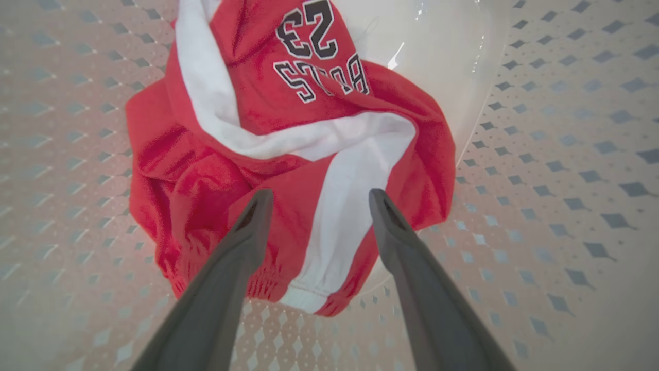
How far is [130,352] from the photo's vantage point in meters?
0.12

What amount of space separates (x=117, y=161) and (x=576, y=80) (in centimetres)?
23.3

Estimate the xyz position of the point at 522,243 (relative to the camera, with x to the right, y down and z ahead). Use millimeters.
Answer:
(89, 31, 114)

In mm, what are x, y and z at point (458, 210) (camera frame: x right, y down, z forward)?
(79, 20, 153)

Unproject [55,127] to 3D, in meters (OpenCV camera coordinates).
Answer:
(-0.117, -0.022, 0.101)

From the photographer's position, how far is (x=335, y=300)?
116 millimetres

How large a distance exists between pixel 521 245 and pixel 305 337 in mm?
141

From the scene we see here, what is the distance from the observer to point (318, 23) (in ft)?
0.46

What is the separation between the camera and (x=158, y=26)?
0.430ft

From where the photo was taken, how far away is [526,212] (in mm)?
116

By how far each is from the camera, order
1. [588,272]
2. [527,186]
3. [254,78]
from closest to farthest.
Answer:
[588,272] < [527,186] < [254,78]

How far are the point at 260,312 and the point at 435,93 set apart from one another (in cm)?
19.1

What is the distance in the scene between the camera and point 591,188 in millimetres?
94

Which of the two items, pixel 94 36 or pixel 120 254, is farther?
pixel 120 254

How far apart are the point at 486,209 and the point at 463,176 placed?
0.03 metres

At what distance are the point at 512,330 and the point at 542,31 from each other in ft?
0.47

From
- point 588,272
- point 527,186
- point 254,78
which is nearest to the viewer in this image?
point 588,272

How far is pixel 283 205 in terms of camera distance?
11.6cm

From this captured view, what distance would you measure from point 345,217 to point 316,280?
0.101ft

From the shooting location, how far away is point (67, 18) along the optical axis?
0.299 ft

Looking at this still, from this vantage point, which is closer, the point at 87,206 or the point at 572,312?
the point at 572,312

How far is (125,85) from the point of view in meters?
0.13
